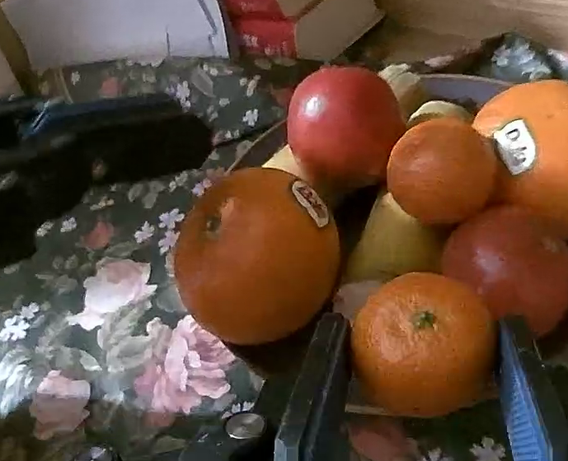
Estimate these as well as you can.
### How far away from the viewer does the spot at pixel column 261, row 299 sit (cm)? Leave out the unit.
16.3

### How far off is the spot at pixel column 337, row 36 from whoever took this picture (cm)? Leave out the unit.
36.5

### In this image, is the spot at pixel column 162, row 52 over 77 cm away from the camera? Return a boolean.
False

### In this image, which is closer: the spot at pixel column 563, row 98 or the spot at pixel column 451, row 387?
spot at pixel column 451, row 387

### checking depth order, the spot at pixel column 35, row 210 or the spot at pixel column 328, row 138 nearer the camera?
spot at pixel column 35, row 210

